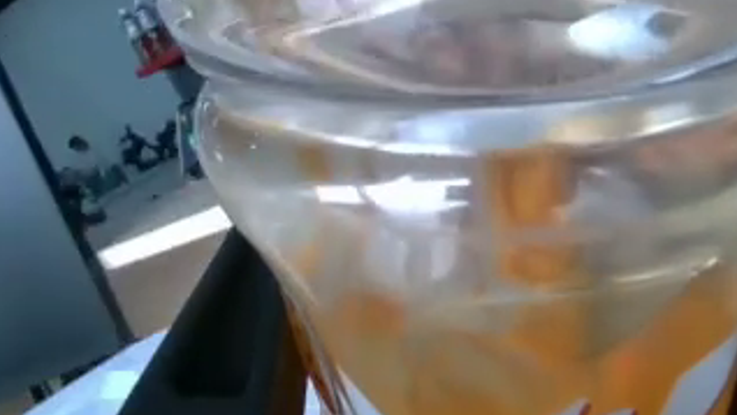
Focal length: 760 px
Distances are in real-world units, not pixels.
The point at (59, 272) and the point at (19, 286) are 2 in apart.
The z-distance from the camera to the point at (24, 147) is 26 in.
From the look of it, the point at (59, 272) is 26 in from the camera.
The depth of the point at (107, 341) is 26 in.
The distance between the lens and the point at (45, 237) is 26 in.
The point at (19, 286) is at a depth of 27 in.
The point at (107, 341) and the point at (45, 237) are 4 in apart.
